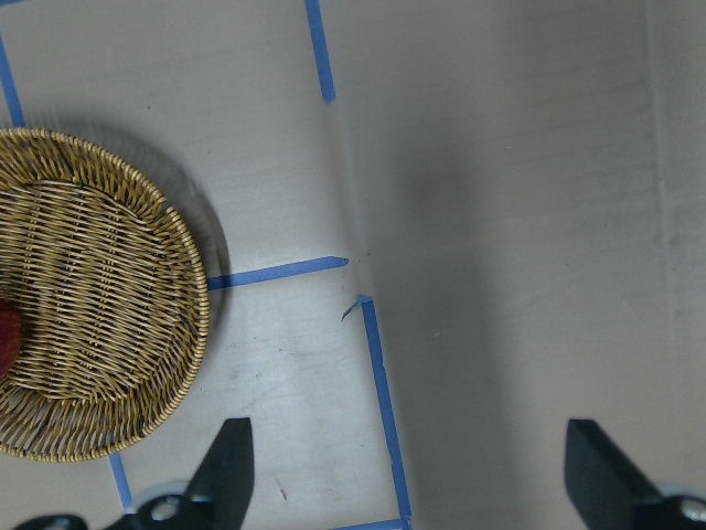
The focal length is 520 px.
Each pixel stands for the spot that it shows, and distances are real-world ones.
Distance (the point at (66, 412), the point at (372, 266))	27.3 centimetres
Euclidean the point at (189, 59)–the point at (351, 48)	12.0 centimetres
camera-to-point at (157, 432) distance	43.0 centimetres
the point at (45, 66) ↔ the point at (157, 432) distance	29.8 centimetres
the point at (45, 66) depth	38.2 centimetres
